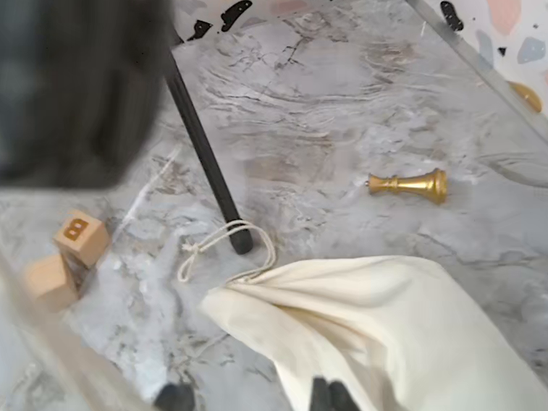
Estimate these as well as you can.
The straight-line distance between the surface at (480, 204) and the surface at (502, 132) is 93 mm.
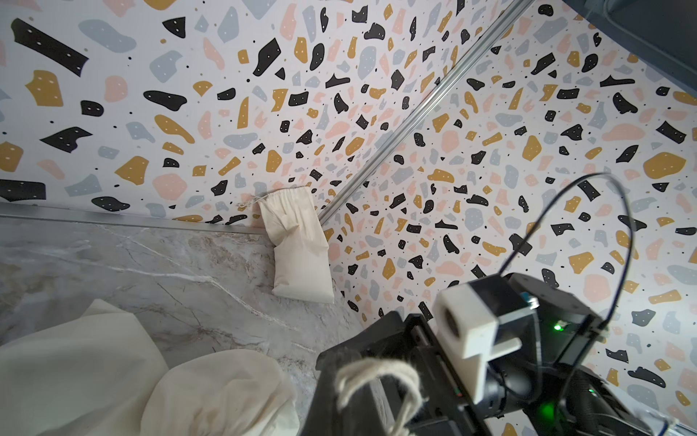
The straight-line distance between the surface at (275, 262) and the surface at (84, 379) is 428 mm.
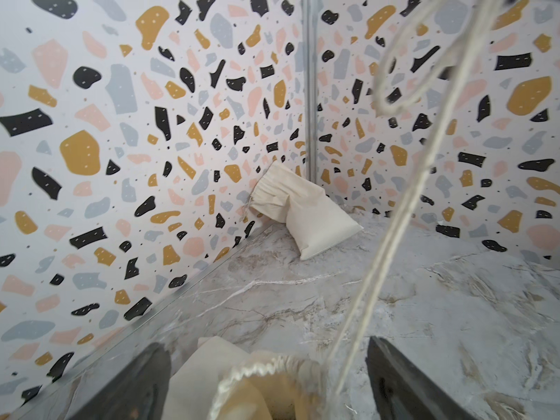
The straight-line distance between the surface at (125, 73) and the surface at (163, 305) is 432 mm.
